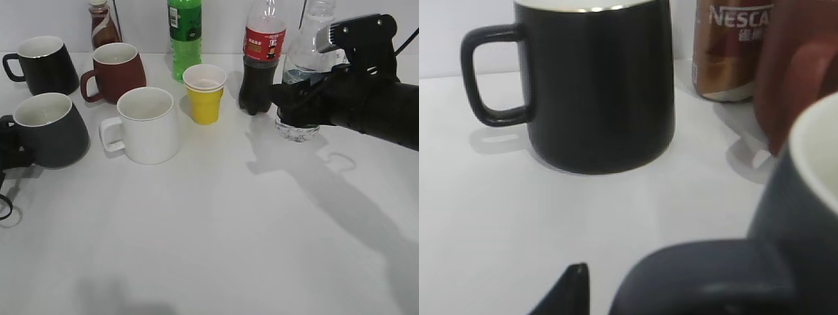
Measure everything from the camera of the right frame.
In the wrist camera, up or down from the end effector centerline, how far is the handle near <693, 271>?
You need 3.0 centimeters up.
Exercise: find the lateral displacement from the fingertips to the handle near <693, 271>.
Estimate: 1.3 centimeters right.
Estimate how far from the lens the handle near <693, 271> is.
Close to 8.2 centimeters.
